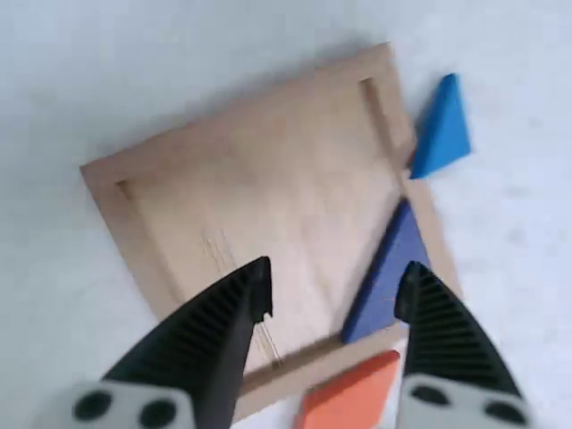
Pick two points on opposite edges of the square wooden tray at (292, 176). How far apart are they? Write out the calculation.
Real size ≈ 12.2 cm
Edges: (146, 298), (423, 183)
Size in the image = √((423 - 146)² + (298 - 183)²) = 300 px
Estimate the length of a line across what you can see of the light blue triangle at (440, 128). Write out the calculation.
Real size ≈ 1.9 cm
Edges: (425, 124), (468, 137)
Size in the image = √((468 - 425)² + (137 - 124)²) = 45 px
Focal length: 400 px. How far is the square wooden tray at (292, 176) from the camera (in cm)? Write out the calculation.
Depth = focal length · real size / size in the image = 400 · 12.2 / 300 = 16.3 cm
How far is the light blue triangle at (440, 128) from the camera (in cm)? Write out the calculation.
Depth = focal length · real size / size in the image = 400 · 1.9 / 45 = 16.9 cm
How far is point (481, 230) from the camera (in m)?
0.181
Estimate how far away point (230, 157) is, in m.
0.153
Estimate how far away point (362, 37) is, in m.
0.153
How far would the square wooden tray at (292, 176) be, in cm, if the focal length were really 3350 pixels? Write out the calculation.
Depth = focal length · real size / size in the image = 3350 · 12.2 / 300 = 136.2 cm
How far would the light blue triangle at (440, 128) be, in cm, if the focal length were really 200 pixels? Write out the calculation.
Depth = focal length · real size / size in the image = 200 · 1.9 / 45 = 8.4 cm
